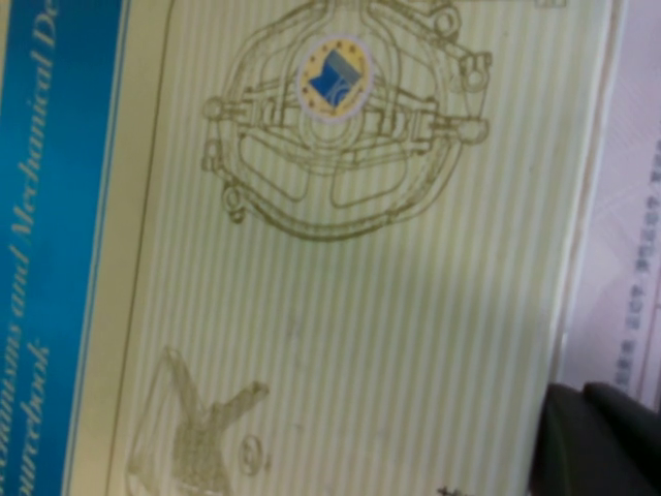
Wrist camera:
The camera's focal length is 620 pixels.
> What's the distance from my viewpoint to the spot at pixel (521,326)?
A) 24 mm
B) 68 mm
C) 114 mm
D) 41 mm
C
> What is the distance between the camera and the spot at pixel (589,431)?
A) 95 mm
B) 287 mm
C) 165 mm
A
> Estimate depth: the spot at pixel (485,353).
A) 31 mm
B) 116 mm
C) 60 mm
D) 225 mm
B
